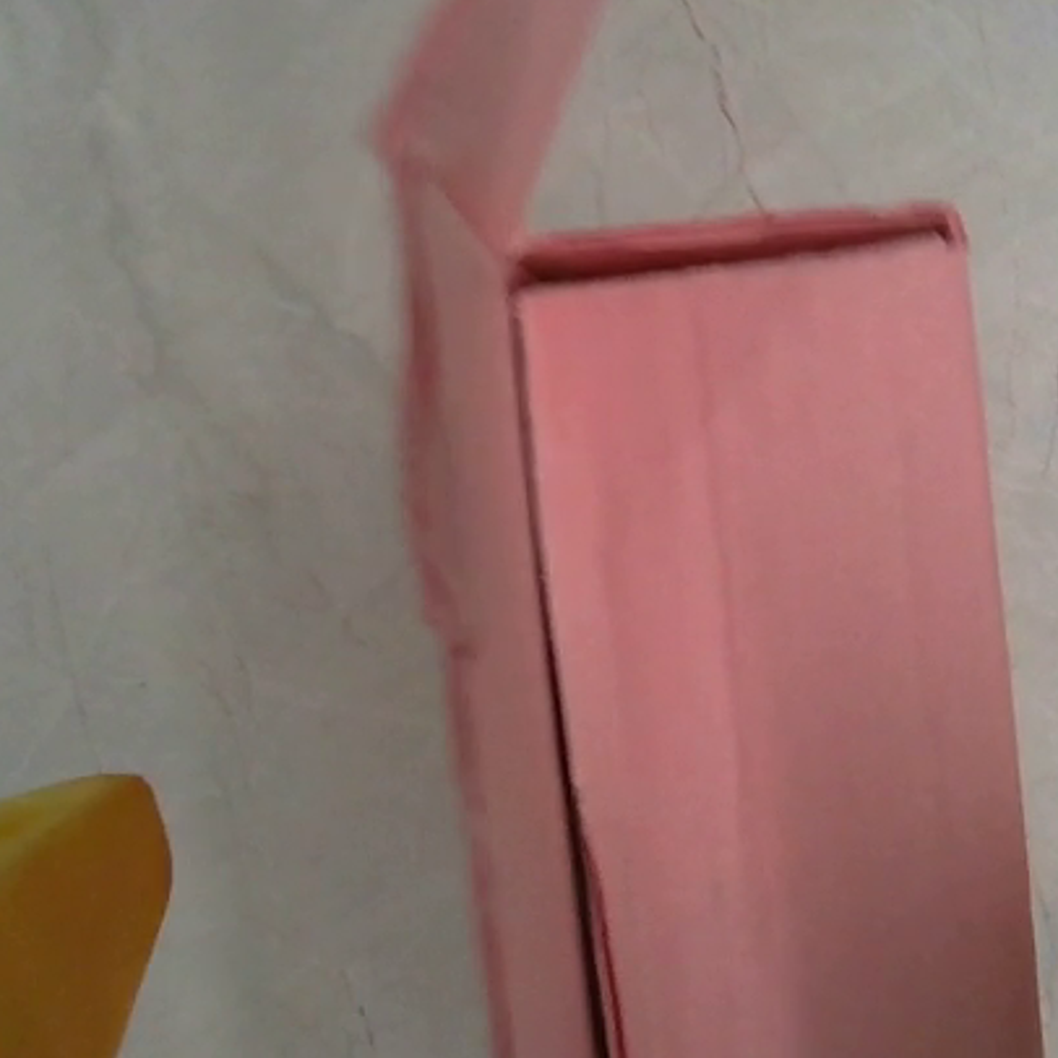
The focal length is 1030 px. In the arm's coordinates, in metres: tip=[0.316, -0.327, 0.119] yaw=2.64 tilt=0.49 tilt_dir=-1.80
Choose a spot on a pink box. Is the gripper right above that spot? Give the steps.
Pink box: at (702, 532)
Spot straight below the gripper: (647, 833)
Gap right in the image ≈ 0.005 m
Gap up in the image ≈ 0.028 m
Image right, in the arm's axes = (cos(yaw), sin(yaw)) = (cos(2.64), sin(2.64)) = (-0.877, 0.481)
Image up, in the arm's axes = (-sin(yaw), cos(yaw)) = (-0.481, -0.877)
Move = gap right × image right + gap up × image up = 0.005 × (-0.877, 0.481) + 0.028 × (-0.481, -0.877) = (-0.018, -0.022) m
New position = tip + move = (0.316, -0.327) + (-0.018, -0.022) = (0.298, -0.349) m
Length of the move = √((-0.018)² + (-0.022)²) = 0.028 m
Lined up (within 0.02 m)? 0.028 ≥ 0.02, so no
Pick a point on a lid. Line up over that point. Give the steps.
Lid: at (472, 115)
Spot straight below the gripper: (647, 833)
Gap right in the image ≈ -0.046 m
Gap up in the image ≈ 0.100 m
Image right, in the arm's axes = (cos(yaw), sin(yaw)) = (cos(2.64), sin(2.64)) = (-0.877, 0.481)
Image up, in the arm's axes = (-sin(yaw), cos(yaw)) = (-0.481, -0.877)
Move = gap right × image right + gap up × image up = -0.046 × (-0.877, 0.481) + 0.100 × (-0.481, -0.877) = (-0.008, -0.110) m
New position = tip + move = (0.316, -0.327) + (-0.008, -0.110) = (0.308, -0.437) m
Length of the move = √((-0.008)² + (-0.110)²) = 0.110 m
Lined up before moving (within 0.02 m)? 0.110 ≥ 0.02, so no
